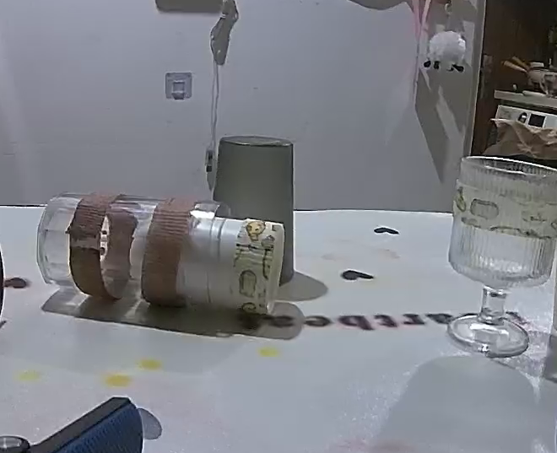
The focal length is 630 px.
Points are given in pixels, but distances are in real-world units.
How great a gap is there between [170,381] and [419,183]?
1.17 metres

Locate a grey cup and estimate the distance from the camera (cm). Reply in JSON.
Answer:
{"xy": [255, 202], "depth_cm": 50.4}

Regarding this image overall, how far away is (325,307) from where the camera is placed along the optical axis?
47.3cm

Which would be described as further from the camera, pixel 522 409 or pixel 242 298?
pixel 242 298

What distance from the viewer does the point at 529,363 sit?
0.39 meters

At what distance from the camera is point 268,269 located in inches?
16.53

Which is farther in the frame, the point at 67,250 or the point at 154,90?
the point at 154,90

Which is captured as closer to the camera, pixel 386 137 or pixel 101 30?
pixel 101 30

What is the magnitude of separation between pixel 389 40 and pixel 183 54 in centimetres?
45.1

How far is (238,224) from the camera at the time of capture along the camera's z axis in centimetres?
43.7

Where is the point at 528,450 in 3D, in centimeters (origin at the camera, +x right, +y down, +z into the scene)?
(12.6, 11.4, 28.9)

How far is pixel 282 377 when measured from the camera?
1.192 ft

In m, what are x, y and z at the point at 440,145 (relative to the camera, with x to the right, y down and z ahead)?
(0.373, -0.190, 1.424)

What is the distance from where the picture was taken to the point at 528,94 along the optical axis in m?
3.10

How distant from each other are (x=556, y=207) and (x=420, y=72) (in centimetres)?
105.7

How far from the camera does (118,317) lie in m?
0.43

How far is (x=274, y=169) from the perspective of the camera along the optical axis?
50.8cm

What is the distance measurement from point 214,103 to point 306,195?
0.29m
